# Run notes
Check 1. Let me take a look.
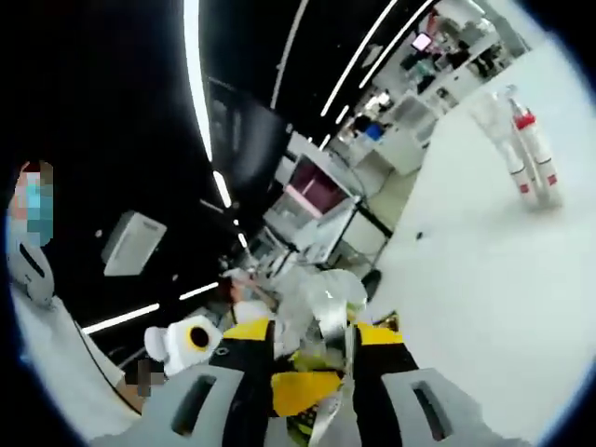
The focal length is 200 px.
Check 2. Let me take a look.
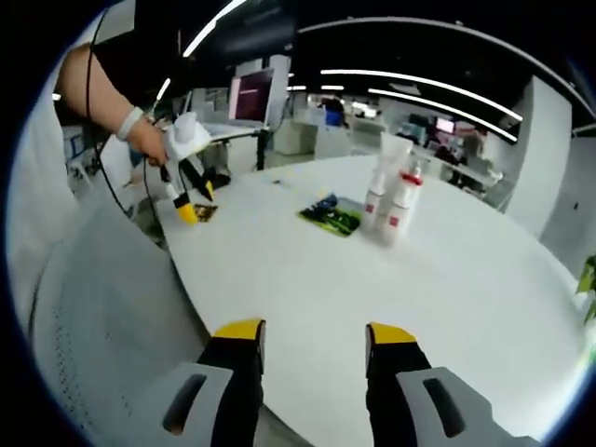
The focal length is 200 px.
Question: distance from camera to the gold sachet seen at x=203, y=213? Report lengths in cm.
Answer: 36.7 cm

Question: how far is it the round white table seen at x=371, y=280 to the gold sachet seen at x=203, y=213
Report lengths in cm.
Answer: 34.3 cm

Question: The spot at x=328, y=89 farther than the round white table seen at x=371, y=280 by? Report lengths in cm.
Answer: 386.4 cm

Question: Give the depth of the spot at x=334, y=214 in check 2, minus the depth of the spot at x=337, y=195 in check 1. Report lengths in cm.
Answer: -26.8 cm

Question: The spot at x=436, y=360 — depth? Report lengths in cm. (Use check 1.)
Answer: 18.2 cm

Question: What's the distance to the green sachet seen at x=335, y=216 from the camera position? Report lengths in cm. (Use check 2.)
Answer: 39.2 cm

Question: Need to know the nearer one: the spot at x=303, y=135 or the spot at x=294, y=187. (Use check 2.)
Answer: the spot at x=294, y=187

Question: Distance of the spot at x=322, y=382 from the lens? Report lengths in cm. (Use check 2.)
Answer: 14.8 cm

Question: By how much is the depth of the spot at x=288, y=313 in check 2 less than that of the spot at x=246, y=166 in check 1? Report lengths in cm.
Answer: 54.6 cm

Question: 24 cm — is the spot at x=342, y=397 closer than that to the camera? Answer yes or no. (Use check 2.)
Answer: yes

